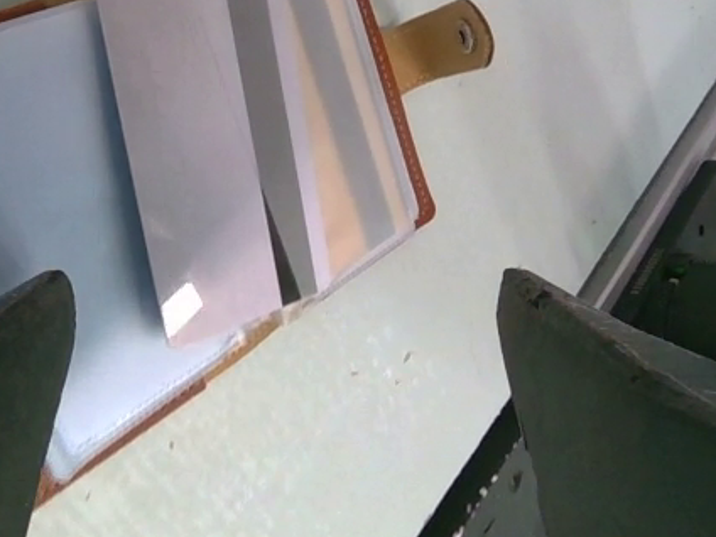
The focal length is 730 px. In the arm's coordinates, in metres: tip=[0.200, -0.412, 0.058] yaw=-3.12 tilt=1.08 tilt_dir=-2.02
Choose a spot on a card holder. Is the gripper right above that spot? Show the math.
Card holder: at (439, 44)
Where the gripper would land: (191, 276)
Error right in the picture ≈ 0.083 m
Error up in the picture ≈ 0.067 m
Picture right, in the arm's axes = (cos(yaw), sin(yaw)) = (cos(-3.12), sin(-3.12)) = (-1.000, -0.022)
Picture up, in the arm's axes = (-sin(yaw), cos(yaw)) = (0.022, -1.000)
Move = error right × picture right + error up × picture up = 0.083 × (-1.000, -0.022) + 0.067 × (0.022, -1.000) = (-0.082, -0.069) m
Target = tip + move = (0.200, -0.412) + (-0.082, -0.069) = (0.118, -0.481) m
Distance to move = √((-0.082)² + (-0.069)²) = 0.107 m
Lined up (within 0.02 m)? 0.107 ≥ 0.02, so no
